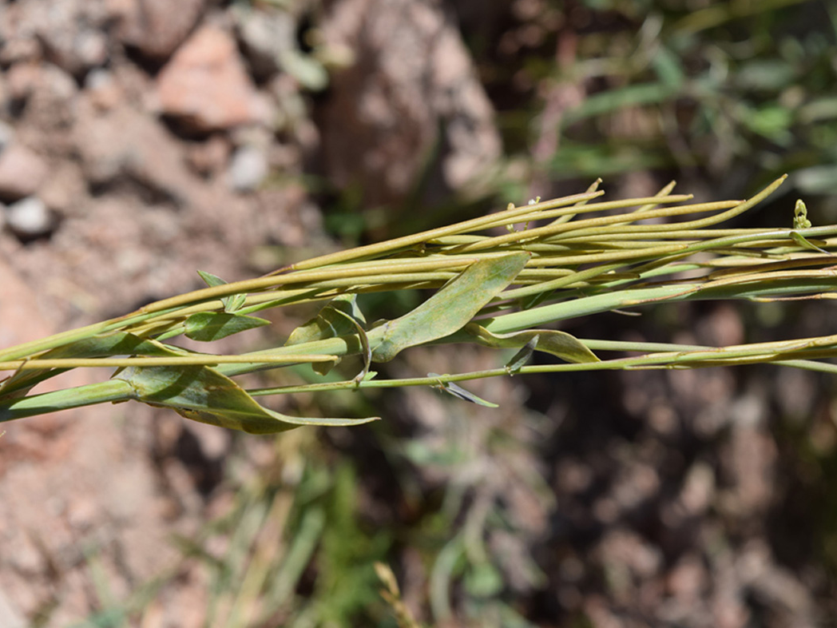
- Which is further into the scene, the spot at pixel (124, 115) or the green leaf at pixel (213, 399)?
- the spot at pixel (124, 115)
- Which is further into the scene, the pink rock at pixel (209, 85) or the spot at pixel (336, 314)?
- the pink rock at pixel (209, 85)
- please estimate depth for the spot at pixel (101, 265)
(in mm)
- 266mm
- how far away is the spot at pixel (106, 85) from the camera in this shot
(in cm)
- 25.6cm
